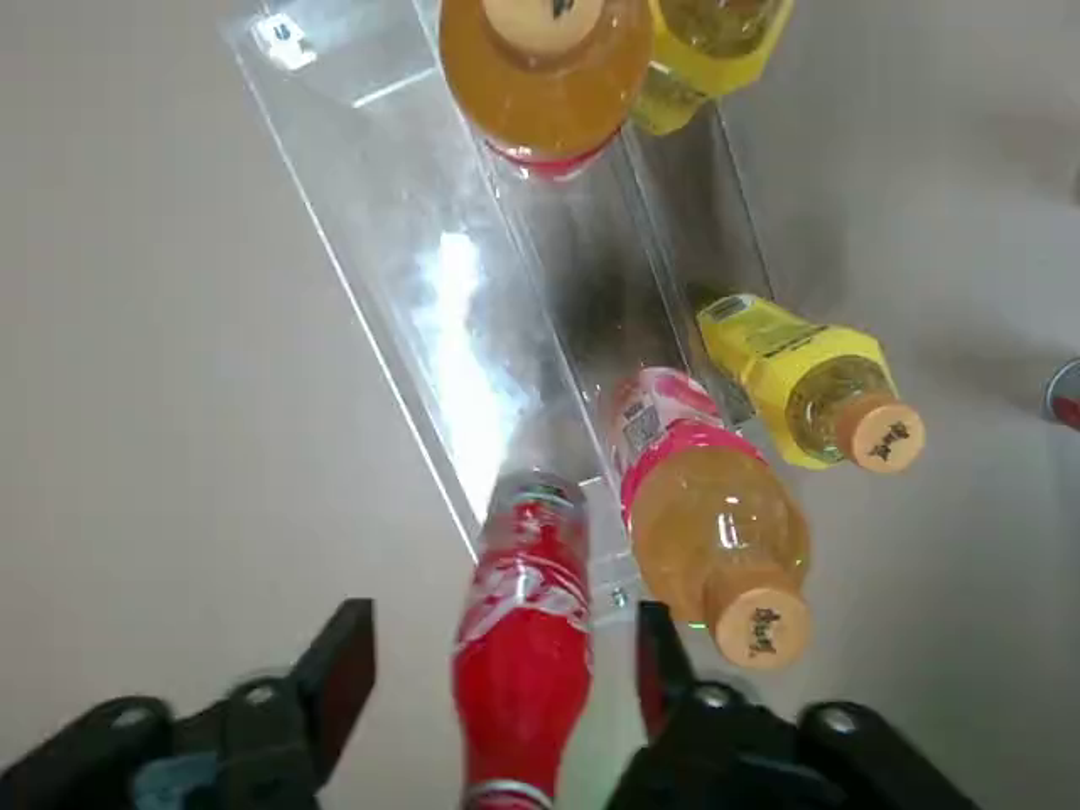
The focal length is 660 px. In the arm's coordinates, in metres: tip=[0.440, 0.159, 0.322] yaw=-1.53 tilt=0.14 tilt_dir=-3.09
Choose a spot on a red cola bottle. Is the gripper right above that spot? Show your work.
Red cola bottle: pixel (523, 650)
Where the gripper would land: (538, 362)
Error right in the image ≈ 0.002 m
Error up in the image ≈ -0.036 m
Image right, in the arm's axes = (cos(yaw), sin(yaw)) = (cos(-1.53), sin(-1.53)) = (0.041, -0.999)
Image up, in the arm's axes = (-sin(yaw), cos(yaw)) = (0.999, 0.041)
Move = error right × image right + error up × image up = 0.002 × (0.041, -0.999) + (-0.036) × (0.999, 0.041) = (-0.036, -0.003) m
Target = tip + move = (0.440, 0.159) + (-0.036, -0.003) = (0.404, 0.156) m
Length of the move = √((-0.036)² + (-0.003)²) = 0.036 m
Lined up (within 0.02 m)? 0.036 ≥ 0.02, so no
